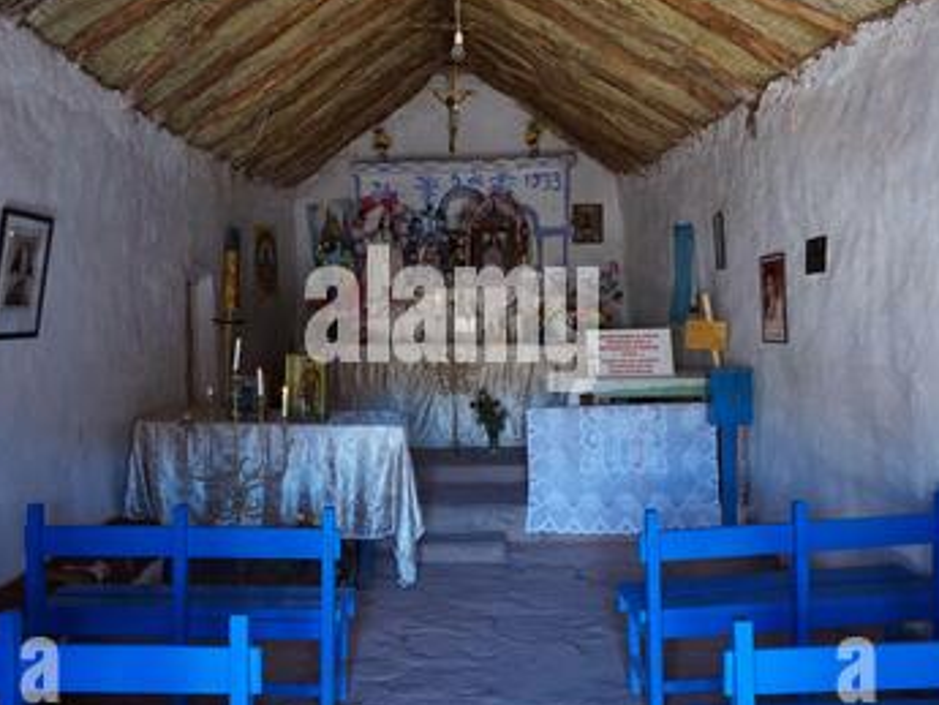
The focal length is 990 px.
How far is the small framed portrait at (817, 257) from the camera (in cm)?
515.6
